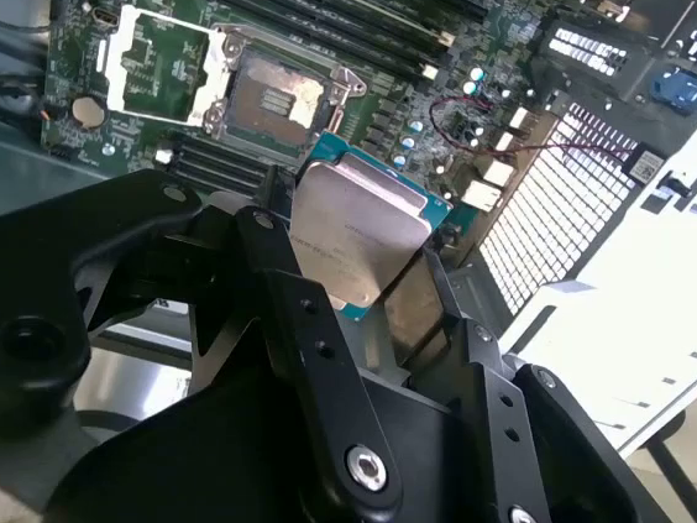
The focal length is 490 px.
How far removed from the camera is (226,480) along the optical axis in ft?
0.20

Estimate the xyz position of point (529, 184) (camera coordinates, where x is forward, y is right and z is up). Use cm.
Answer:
(30.9, 11.4, 4.8)

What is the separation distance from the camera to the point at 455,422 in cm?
9.1

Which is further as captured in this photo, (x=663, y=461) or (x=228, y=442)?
(x=663, y=461)

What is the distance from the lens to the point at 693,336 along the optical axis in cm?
48.7

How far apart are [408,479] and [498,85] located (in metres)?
0.30

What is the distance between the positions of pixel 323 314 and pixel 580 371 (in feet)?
1.62

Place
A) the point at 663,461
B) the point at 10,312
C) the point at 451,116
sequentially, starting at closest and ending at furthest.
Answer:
the point at 10,312, the point at 451,116, the point at 663,461

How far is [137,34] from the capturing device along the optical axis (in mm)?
291

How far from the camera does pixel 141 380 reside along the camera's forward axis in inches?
16.19

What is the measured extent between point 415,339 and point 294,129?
0.23m

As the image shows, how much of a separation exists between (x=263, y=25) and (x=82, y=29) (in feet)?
0.37

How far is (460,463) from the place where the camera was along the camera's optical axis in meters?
0.08

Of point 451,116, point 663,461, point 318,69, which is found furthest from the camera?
point 663,461

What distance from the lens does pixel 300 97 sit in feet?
1.04

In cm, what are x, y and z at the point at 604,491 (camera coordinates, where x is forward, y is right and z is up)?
(9.2, 4.7, -4.2)

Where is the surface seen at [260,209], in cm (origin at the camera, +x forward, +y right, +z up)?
(11.5, -2.1, 1.2)

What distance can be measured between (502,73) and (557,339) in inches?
6.76

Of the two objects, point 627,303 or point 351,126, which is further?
point 627,303

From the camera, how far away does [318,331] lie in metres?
0.08

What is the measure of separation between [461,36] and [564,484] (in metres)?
0.28

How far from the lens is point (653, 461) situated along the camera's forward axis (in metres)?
1.38

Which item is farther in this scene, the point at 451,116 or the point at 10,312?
the point at 451,116
